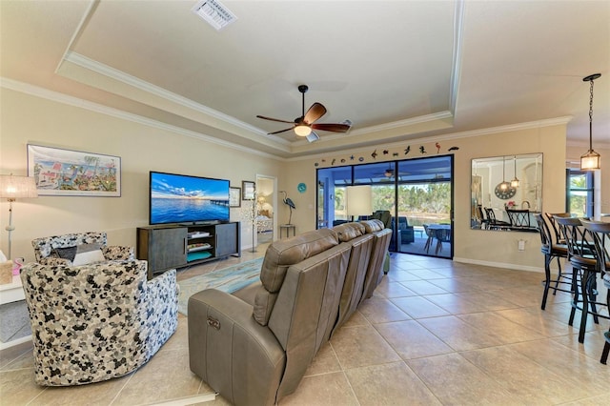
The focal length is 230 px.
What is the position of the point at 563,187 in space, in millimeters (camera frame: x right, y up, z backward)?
(4523, 275, -4039)

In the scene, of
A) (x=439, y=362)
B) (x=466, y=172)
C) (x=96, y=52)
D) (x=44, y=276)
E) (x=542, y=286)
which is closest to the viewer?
(x=44, y=276)

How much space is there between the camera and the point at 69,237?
9.20ft

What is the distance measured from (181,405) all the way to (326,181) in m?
5.95

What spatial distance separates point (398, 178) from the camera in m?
5.63

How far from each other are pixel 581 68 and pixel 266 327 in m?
4.07

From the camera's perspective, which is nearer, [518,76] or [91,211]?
[518,76]

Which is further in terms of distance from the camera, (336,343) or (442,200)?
(442,200)

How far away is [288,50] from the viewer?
2.62 metres

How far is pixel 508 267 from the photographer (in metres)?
4.39

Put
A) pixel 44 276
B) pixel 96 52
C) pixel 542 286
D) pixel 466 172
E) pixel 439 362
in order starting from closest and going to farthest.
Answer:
pixel 44 276 < pixel 439 362 < pixel 96 52 < pixel 542 286 < pixel 466 172

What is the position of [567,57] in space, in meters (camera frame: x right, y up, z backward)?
(2.65, 1.47, -2.33)

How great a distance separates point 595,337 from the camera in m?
2.10

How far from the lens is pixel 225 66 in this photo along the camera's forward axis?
9.63 feet

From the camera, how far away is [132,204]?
3.91 metres

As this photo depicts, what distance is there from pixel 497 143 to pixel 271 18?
4750 mm

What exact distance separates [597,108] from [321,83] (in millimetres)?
4370

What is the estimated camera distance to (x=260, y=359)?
120cm

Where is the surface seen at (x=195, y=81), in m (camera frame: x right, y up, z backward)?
(-1.56, 1.73, -3.30)

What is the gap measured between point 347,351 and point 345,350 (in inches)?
0.7

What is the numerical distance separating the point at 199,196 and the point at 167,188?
0.64 metres

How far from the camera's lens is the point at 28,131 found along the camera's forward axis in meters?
2.92

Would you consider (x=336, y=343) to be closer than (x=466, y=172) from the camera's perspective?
Yes
